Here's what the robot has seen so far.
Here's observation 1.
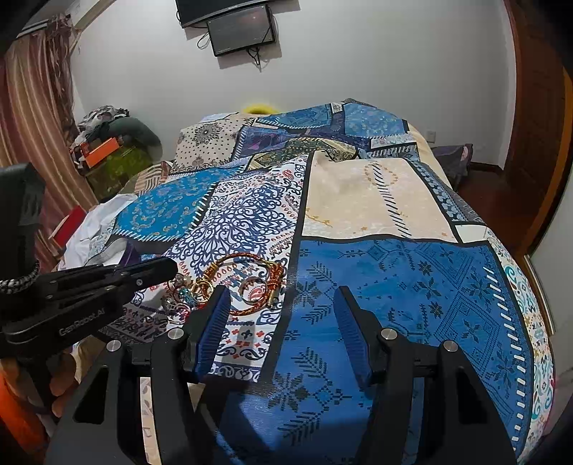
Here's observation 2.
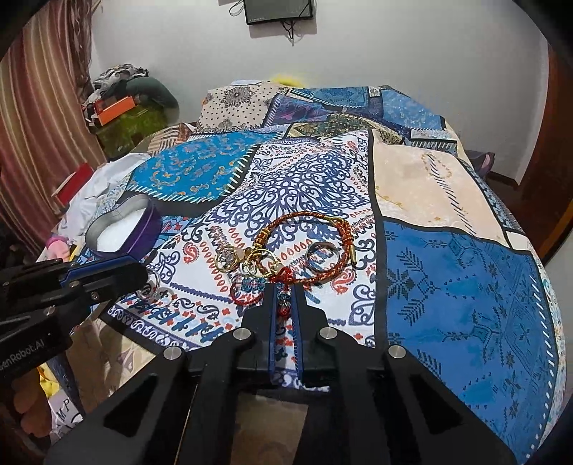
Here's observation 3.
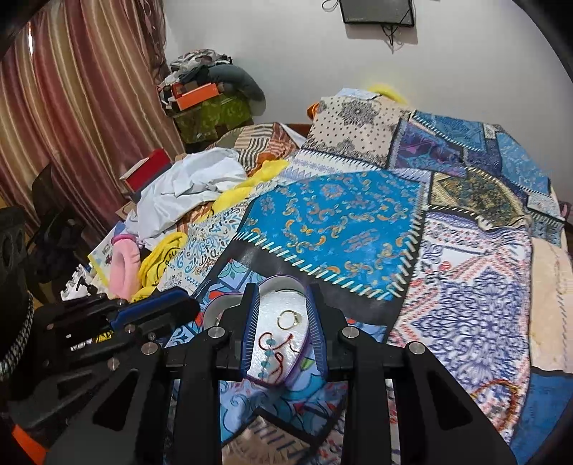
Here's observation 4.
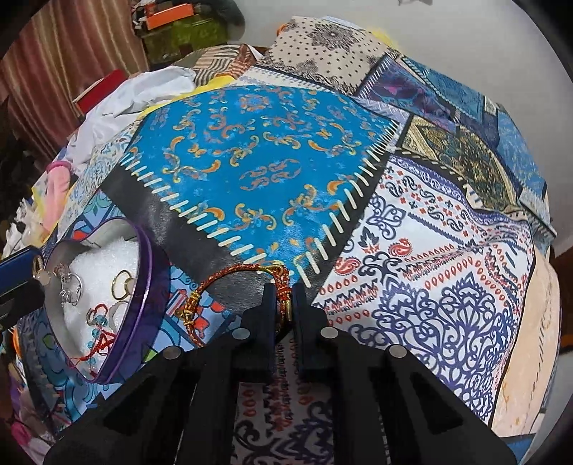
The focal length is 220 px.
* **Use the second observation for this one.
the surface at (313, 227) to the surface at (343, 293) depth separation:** 1.3 inches
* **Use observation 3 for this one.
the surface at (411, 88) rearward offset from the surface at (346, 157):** 16.4 inches
